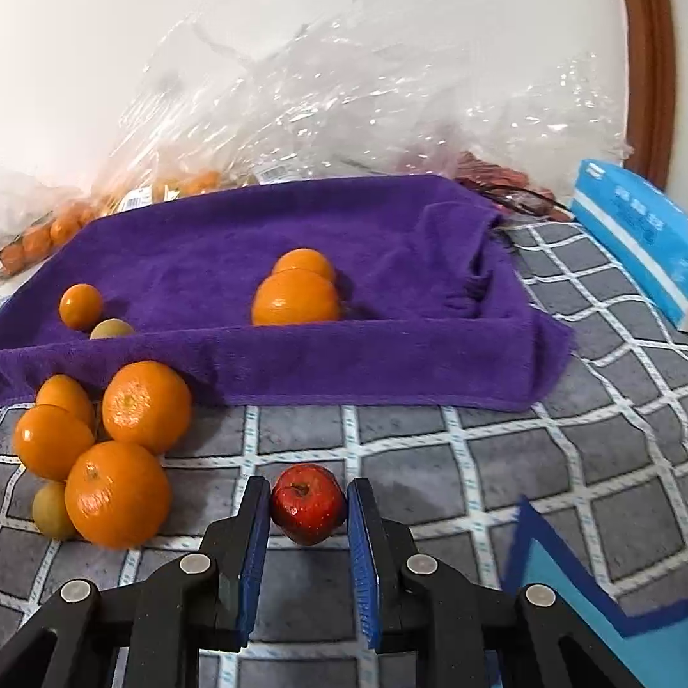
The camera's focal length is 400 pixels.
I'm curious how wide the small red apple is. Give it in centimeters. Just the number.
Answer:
2.2
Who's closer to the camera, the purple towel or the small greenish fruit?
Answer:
small greenish fruit
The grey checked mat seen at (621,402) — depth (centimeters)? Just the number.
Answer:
13.8
